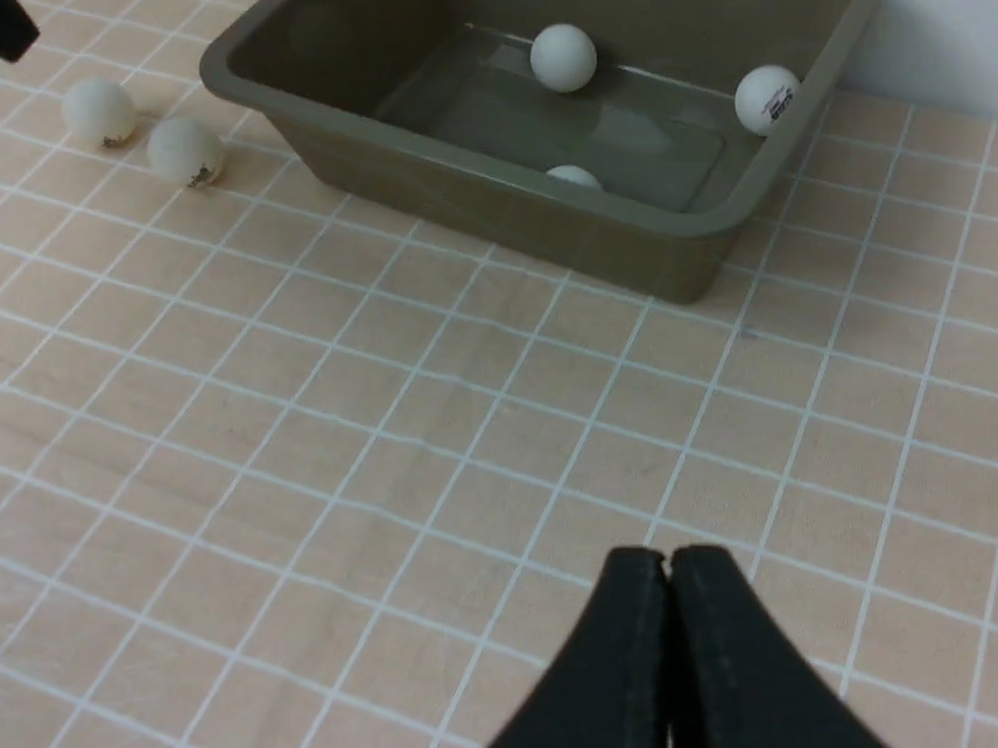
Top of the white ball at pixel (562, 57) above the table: 4.3 cm.
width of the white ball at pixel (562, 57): 4.0 cm.
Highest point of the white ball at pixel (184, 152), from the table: 3.9 cm.
